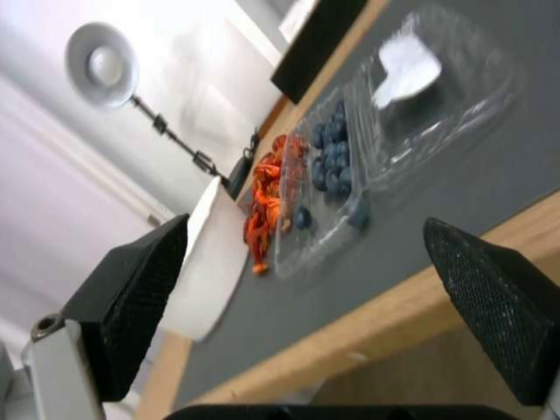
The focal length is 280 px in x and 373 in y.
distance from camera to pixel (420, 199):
21 centimeters
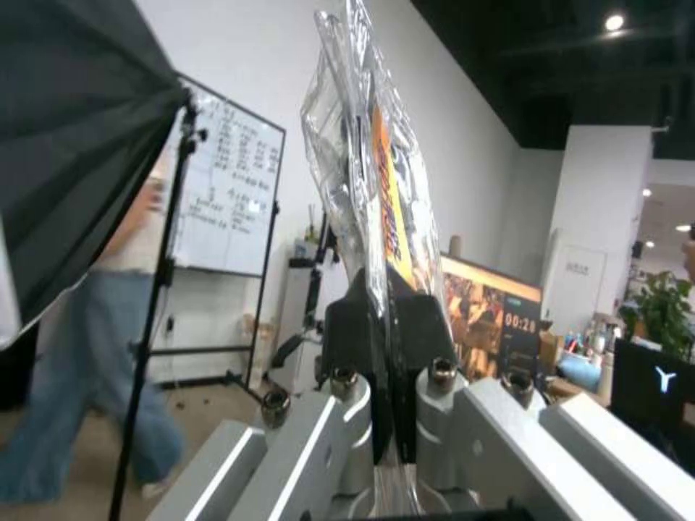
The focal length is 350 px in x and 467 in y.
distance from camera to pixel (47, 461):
141 centimeters
